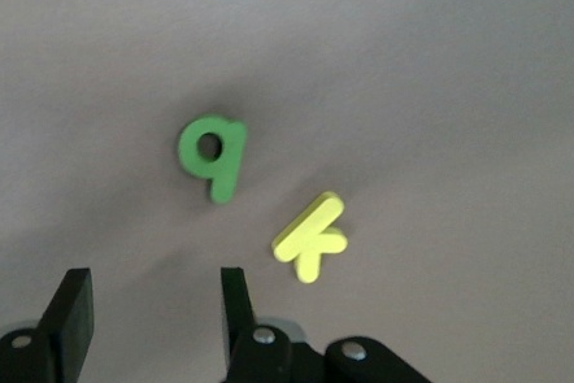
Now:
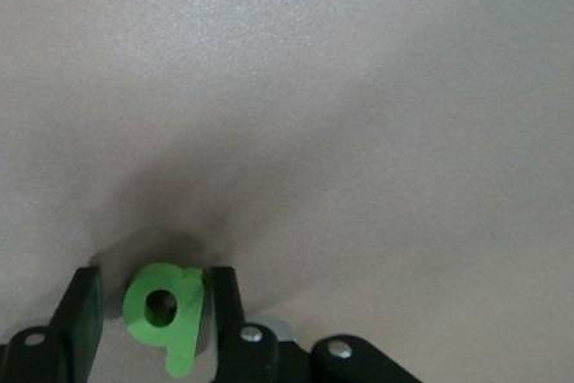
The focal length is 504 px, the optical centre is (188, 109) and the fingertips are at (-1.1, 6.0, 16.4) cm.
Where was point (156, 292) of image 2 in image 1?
[205, 135]
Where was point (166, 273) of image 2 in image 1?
[212, 123]
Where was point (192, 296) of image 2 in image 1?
[235, 139]
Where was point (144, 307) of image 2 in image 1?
[195, 146]
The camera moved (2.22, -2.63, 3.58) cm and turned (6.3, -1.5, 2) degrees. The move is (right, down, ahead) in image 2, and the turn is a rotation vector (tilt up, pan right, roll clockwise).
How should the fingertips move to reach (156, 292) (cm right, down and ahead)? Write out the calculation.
Same point in image 1: (205, 135)
Lens distortion: small
With the camera's turn undone = (205, 135) rotated by (-6.3, 1.5, -2) degrees = (220, 190)
Disparity in y = 190 − 292 = -102 px
Pixels from centre = 190 − 109 = 81 px
Depth = (focal length × move down − pixels from centre × move ahead) / disparity = (504 × (-2.63) − 81 × 3.58) / (-102) = (-1325.52 − 289.98) / (-102) = -1615.5 / (-102) = 15.8 cm
Right of the camera = (x − centre x) × depth / focal length = (156 − 188) × 15.8 / 504 = -1.0 cm
Down from the camera = (y − centre y) × depth / focal length = (292 − 109) × 15.8 / 504 = 5.7 cm
From the fingertips = (right, down, depth) − fingertips = (-1.0, 5.7, 15.8) − (-1.1, 6.0, 16.4) = (0.1, -0.3, -0.6) cm
Would the fingertips close on that exact spot? yes
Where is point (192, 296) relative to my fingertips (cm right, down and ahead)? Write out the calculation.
Same point in image 1: (235, 139)
Lens distortion: small
With the camera's turn undone = (235, 139) rotated by (-6.3, 1.5, -2) degrees = (251, 193)
Disparity in y = 193 − 296 = -103 px
Pixels from centre = 193 − 109 = 84 px
Depth = (focal length × move down − pixels from centre × move ahead) / disparity = (504 × (-2.63) − 84 × 3.58) / (-103) = (-1325.52 − 300.72) / (-103) = -1626.24 / (-103) = 15.8 cm
Right of the camera = (x − centre x) × depth / focal length = (192 − 188) × 15.8 / 504 = 0.1 cm
Down from the camera = (y − centre y) × depth / focal length = (296 − 109) × 15.8 / 504 = 5.9 cm
From the fingertips = (right, down, depth) − fingertips = (0.1, 5.9, 15.8) − (-1.1, 6.0, 16.4) = (1.2, -0.1, -0.6) cm
Would the fingertips close on that exact spot? yes
